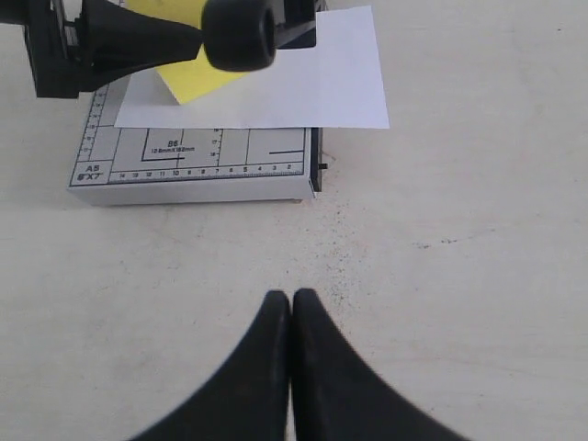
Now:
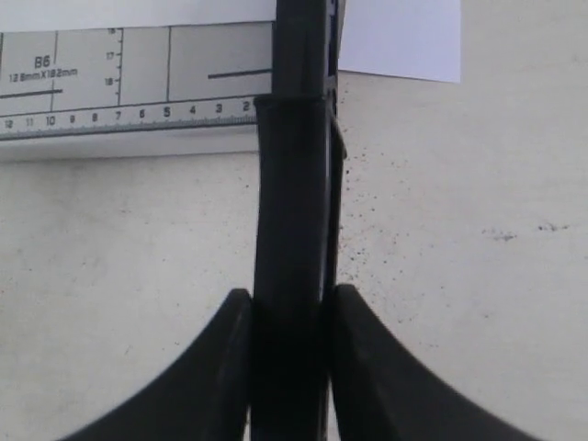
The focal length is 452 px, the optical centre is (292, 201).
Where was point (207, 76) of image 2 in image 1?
[268, 153]
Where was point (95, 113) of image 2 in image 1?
[203, 169]
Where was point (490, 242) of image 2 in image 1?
[417, 249]
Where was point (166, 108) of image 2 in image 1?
[245, 168]
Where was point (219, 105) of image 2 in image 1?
[274, 166]
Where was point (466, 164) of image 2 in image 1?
[403, 209]
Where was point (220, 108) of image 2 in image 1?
[275, 168]
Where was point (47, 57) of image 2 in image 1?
[176, 141]
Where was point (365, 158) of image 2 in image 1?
[348, 206]
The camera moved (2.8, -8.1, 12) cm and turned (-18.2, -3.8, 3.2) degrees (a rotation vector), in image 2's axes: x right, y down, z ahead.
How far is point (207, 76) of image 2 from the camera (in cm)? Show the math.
Match in image 1: (268, 153)
Lens distortion: small
Corrected for the turn = (268, 153) rotated by (18.2, 3.8, -3.2) degrees = (290, -2)
Parallax in x = 290 − 207 = 83 px
Pixels from centre = 290 − 292 = -2 px
Depth = (focal length × move right − pixels from centre × move ahead) / parallax = (452 × 2.8 − (-2) × 12) / 83 = (1265.6 − (-24)) / 83 = 1289.6 / 83 = 15.5 cm
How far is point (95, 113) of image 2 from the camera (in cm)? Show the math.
Match in image 1: (203, 169)
Lens distortion: small
Corrected for the turn = (203, 169) rotated by (18.2, 3.8, -3.2) degrees = (223, 22)
Parallax in x = 223 − 95 = 128 px
Pixels from centre = 223 − 292 = -69 px
Depth = (focal length × move right − pixels from centre × move ahead) / parallax = (452 × 2.8 − (-69) × 12) / 128 = (1265.6 − (-828)) / 128 = 2093.6 / 128 = 16.4 cm
